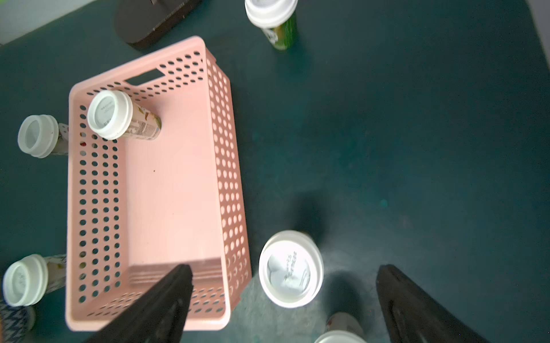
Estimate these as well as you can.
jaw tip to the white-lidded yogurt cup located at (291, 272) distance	12.1 centimetres
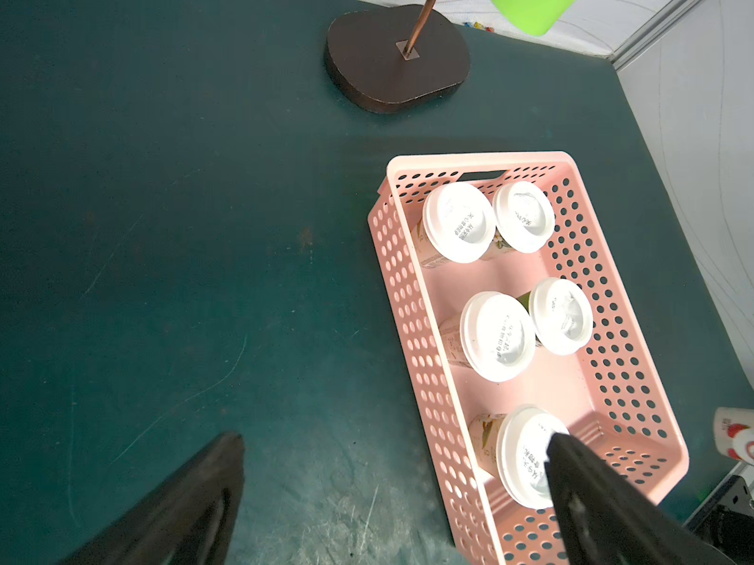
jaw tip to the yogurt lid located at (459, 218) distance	22.2 centimetres
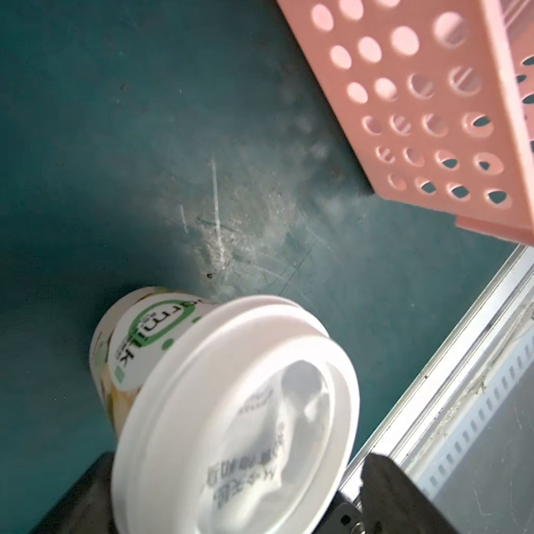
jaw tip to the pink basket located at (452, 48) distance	11.9 centimetres
